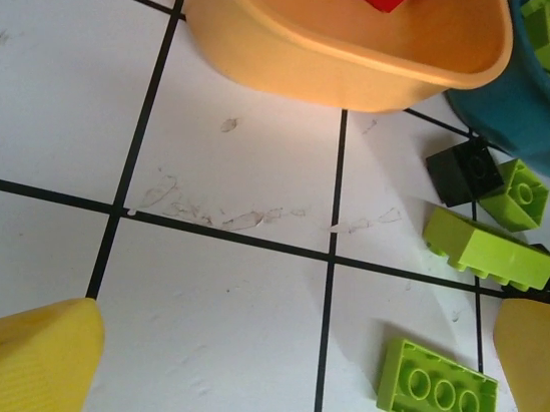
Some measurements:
Give the lateral move that would center the gripper on the flat green brick. [cm]
=> right: 6.6 centimeters
would 7.4 centimeters of forward travel leave the gripper short of the flat green brick
=> no
